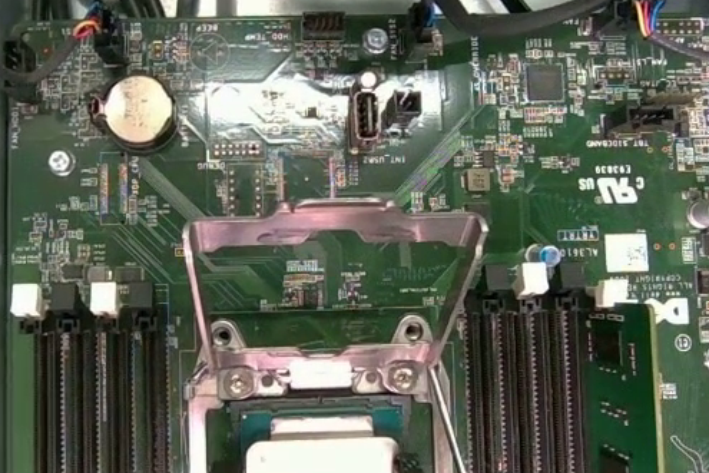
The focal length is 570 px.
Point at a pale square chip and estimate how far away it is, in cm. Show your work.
Pixel: (628, 248)
Edges: (605, 252), (648, 252)
Apparent span = 648 - 605 = 43 px
Physical span ≈ 1.3 cm
Depth = focal length × physical span / apparent span = 570 × 1.3 / 43 = 17.2 cm
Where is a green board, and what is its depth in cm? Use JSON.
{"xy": [507, 142], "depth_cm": 17.2}
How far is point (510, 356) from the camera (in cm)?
16.4
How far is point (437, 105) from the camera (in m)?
0.172
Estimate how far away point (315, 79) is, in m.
0.172
